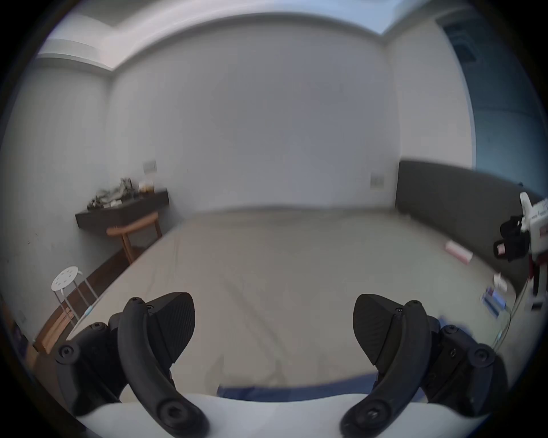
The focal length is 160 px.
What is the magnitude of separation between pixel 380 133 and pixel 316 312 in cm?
159.6

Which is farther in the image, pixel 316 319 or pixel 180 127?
pixel 180 127

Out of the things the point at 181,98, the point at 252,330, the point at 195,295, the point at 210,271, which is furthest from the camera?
the point at 181,98

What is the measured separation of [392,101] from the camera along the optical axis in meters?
1.051

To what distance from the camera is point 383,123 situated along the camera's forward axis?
1.146 meters

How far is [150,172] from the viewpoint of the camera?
125.8 centimetres

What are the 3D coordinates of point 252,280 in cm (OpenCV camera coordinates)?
(-8.1, 22.6, 57.3)

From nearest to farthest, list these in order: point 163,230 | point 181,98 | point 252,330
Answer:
point 252,330 → point 181,98 → point 163,230

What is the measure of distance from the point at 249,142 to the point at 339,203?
3.132 ft

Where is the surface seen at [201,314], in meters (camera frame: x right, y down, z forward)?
(-0.223, 0.292, 0.410)

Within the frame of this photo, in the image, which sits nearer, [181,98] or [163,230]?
[181,98]

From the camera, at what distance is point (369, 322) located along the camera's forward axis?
6.9cm

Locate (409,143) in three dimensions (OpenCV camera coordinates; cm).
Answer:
(128.5, -72.9, 108.2)

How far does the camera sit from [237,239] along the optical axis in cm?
88.3

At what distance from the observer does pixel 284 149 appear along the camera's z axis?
4.096 ft

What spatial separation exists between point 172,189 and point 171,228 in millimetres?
410

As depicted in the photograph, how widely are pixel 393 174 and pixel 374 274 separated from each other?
1308mm

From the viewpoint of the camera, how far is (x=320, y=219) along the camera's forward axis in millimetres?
1131

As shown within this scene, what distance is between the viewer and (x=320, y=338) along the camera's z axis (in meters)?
0.340

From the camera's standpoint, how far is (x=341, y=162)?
1290 millimetres

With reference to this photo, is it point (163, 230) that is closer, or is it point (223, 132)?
point (223, 132)

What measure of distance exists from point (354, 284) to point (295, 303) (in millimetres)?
234

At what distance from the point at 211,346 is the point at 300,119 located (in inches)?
58.33
